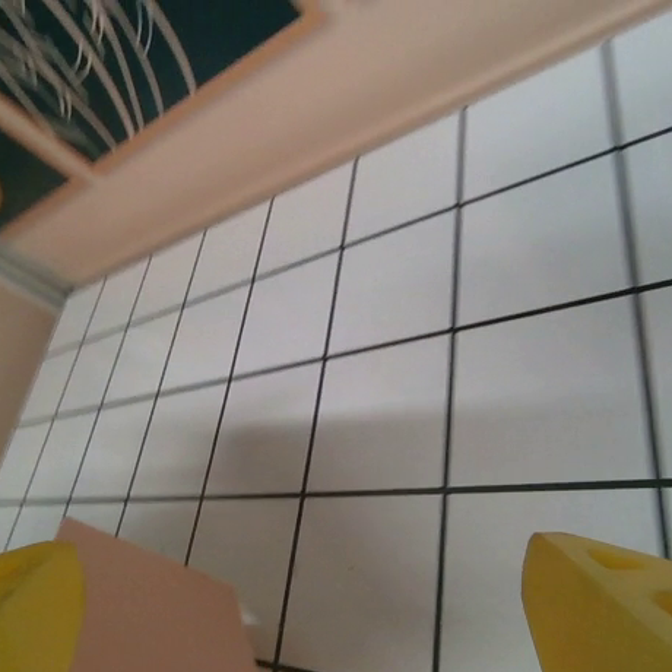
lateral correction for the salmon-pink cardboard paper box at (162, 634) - left
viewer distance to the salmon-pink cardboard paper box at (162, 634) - 26.2 centimetres
